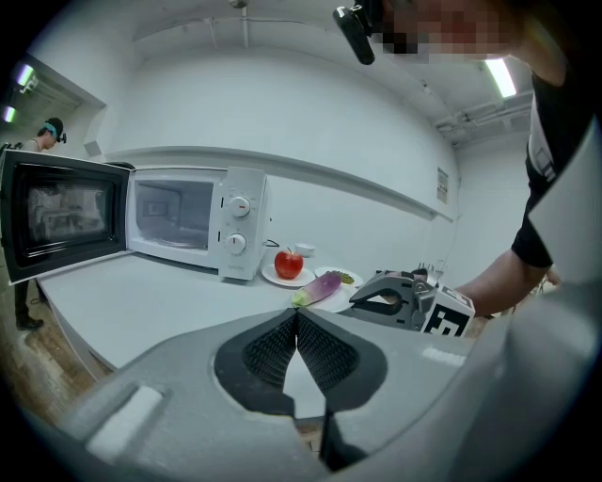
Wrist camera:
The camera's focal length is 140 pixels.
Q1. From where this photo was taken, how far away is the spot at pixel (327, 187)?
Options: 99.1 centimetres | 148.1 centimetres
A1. 148.1 centimetres

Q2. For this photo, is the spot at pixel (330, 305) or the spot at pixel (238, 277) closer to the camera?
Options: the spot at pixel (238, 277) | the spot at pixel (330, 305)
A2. the spot at pixel (330, 305)

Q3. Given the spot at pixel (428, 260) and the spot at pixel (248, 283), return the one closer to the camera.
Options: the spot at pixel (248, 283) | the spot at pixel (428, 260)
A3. the spot at pixel (248, 283)

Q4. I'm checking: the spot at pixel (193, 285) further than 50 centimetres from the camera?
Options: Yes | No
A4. No

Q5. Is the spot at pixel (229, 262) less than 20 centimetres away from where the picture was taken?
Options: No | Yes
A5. No

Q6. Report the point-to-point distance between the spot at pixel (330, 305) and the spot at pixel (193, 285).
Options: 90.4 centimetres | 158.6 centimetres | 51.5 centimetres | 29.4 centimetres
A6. 29.4 centimetres

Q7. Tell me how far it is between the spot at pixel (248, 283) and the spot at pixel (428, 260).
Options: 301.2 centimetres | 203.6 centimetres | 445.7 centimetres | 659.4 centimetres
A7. 301.2 centimetres

